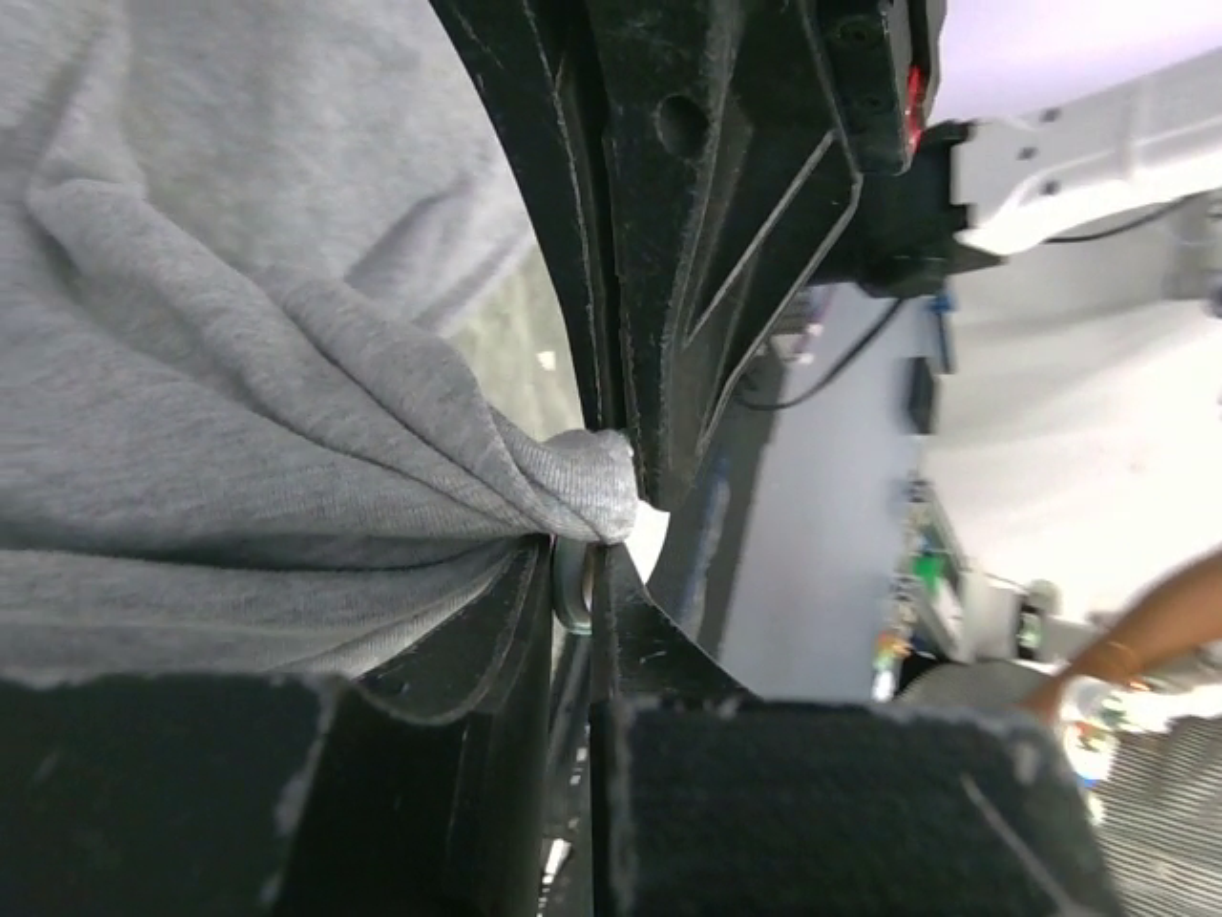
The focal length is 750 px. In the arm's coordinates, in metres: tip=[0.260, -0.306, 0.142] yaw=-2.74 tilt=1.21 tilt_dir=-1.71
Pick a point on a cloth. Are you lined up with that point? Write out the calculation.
Cloth: pixel (260, 199)
Spot straight below the gripper: (248, 529)
Gap right in the image ≈ -0.002 m
Gap up in the image ≈ 0.101 m
Image right, in the arm's axes = (cos(yaw), sin(yaw)) = (cos(-2.74), sin(-2.74)) = (-0.920, -0.391)
Image up, in the arm's axes = (-sin(yaw), cos(yaw)) = (0.391, -0.920)
Move = gap right × image right + gap up × image up = -0.002 × (-0.920, -0.391) + 0.101 × (0.391, -0.920) = (0.041, -0.092) m
Target = tip + move = (0.260, -0.306) + (0.041, -0.092) = (0.301, -0.398) m
Distance to move = √(0.041² + (-0.092)²) = 0.101 m
Lined up (within 0.02 m)? 0.101 ≥ 0.02, so no
